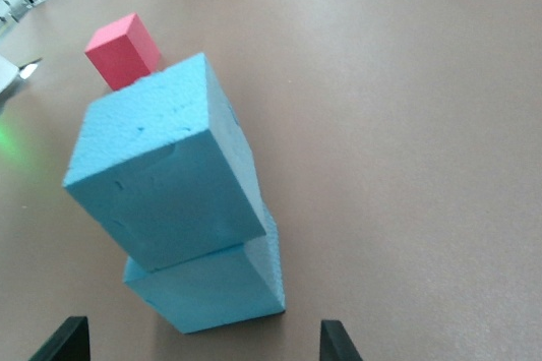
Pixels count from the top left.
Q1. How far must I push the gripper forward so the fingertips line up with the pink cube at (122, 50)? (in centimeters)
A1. 31.9 cm

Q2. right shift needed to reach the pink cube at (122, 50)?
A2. No

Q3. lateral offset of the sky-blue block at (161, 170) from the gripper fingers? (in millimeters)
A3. Left by 16 mm

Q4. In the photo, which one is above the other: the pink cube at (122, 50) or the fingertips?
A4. The pink cube at (122, 50)

